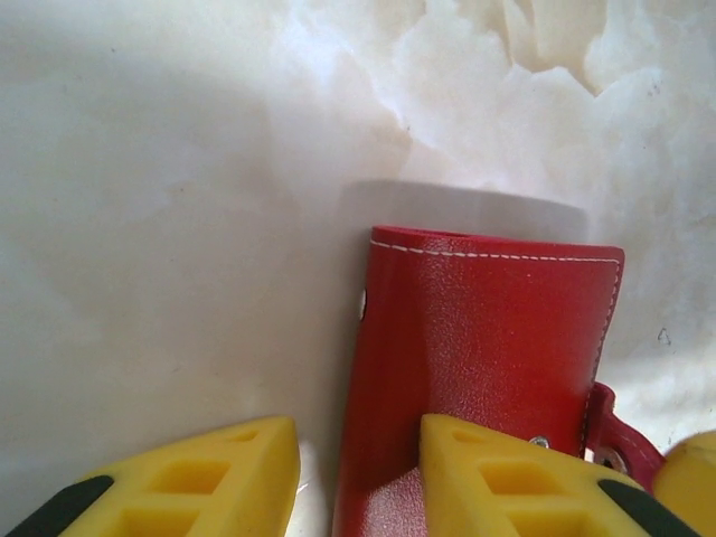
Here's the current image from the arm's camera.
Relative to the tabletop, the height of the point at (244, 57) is 0 cm.
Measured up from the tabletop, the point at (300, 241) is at 0 cm.
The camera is 8 cm above the tabletop.
